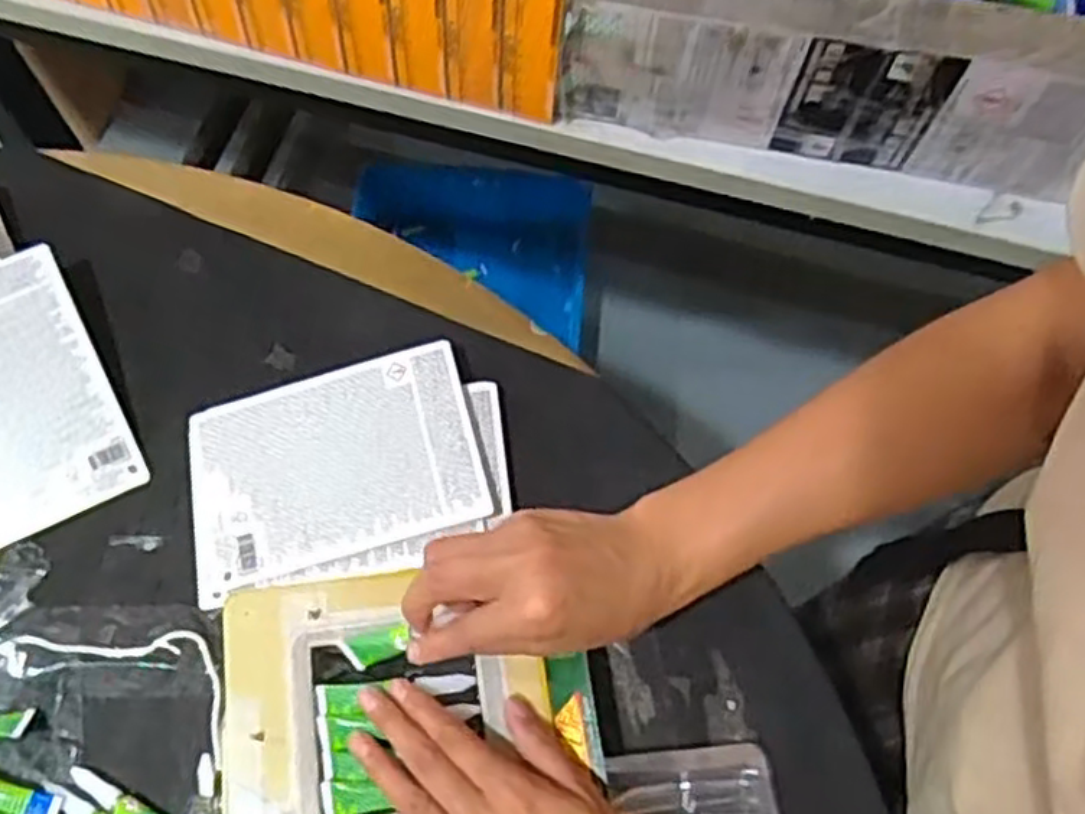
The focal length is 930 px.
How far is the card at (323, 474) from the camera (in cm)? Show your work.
Opposite edges: (191, 514), (475, 427)
Actual size ≈ 17.8 cm
Size in the image = sqrt((475 - 191)^2 + (514 - 427)^2) = 297 px
Distance = focal length * actual size / size in the image = 930 * 17.8 / 297 = 55.7 cm
